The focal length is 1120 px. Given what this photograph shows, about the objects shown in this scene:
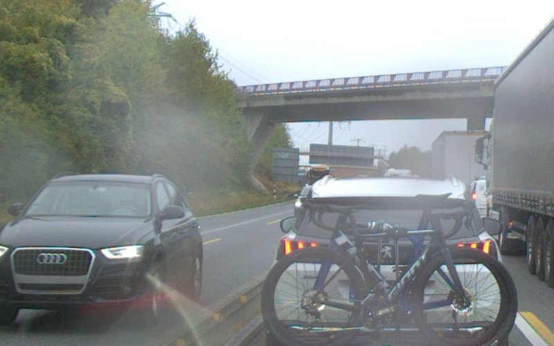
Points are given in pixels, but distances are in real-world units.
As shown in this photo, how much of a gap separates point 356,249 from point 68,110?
121 ft

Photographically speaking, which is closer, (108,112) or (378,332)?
(378,332)

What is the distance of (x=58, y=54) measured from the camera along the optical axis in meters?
46.1

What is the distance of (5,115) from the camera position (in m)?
39.5

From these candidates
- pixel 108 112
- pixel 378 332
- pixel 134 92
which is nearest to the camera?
pixel 378 332

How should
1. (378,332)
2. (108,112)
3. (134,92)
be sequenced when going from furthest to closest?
(134,92) > (108,112) > (378,332)

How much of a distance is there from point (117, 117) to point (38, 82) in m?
5.81

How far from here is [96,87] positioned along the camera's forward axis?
48.0 meters

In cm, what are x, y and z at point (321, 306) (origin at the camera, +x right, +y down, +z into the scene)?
(28, 80, 712)

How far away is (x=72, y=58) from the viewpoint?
4922 centimetres

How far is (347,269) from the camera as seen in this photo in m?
7.14

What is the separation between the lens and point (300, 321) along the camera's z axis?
7.40 meters

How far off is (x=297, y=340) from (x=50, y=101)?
37.8 m

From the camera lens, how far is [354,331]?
7102mm

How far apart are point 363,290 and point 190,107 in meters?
68.4

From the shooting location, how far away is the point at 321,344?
23.4 feet

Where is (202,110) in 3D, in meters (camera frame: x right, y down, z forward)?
(-4.83, -3.90, 75.70)

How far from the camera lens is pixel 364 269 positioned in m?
7.30

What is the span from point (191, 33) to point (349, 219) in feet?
223

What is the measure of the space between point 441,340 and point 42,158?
32784 mm

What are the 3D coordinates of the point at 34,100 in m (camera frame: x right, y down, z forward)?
(-8.95, -2.58, 43.60)
